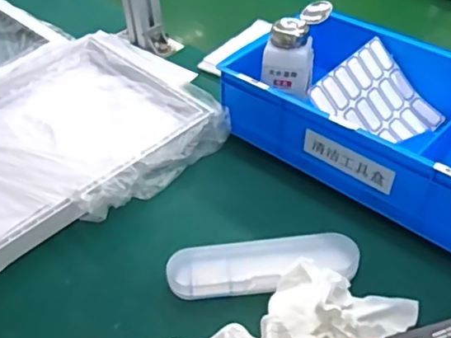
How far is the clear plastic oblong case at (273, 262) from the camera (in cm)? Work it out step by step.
Edge pixels: (166, 276), (359, 255)
Real size ≈ 18.4 cm
Size in the image = √((359 − 166)² + (276 − 255)²) = 194 px
Focal length ≈ 540 px
Distance from the camera = focal length × real size / size in the image = 540 × 18.4 / 194 = 51.2 cm
